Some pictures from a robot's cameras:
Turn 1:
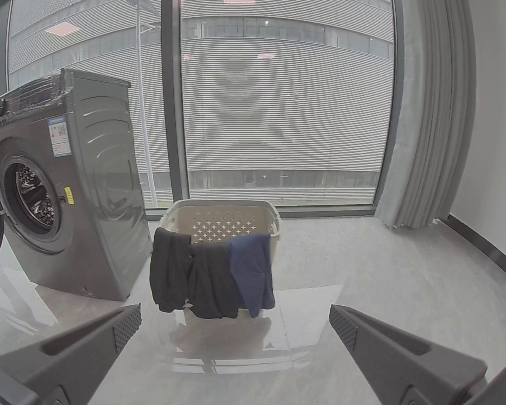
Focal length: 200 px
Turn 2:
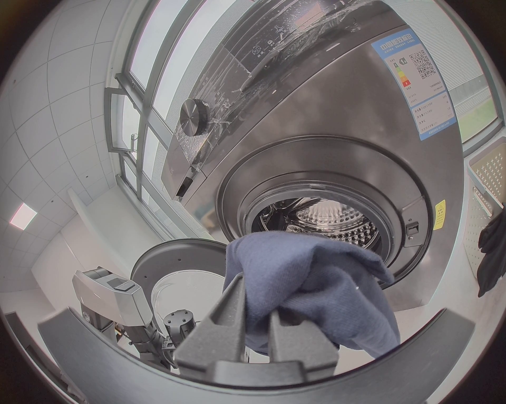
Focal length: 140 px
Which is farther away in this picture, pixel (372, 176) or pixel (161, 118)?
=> Pixel (161, 118)
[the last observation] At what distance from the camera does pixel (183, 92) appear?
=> ~95.9 centimeters
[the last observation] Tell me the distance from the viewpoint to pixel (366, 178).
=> ~14.3 centimeters
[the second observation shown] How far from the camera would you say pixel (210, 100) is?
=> ~15.9 centimeters
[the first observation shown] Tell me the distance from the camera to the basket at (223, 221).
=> ~80.7 centimeters
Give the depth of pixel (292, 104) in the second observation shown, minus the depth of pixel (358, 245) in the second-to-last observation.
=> -100.0 centimeters
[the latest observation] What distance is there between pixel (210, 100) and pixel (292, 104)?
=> ~11.3 centimeters
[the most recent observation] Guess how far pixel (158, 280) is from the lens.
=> ~30.9 centimeters
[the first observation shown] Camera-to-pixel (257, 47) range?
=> ~101.5 centimeters
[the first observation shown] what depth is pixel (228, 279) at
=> ~56.5 centimeters
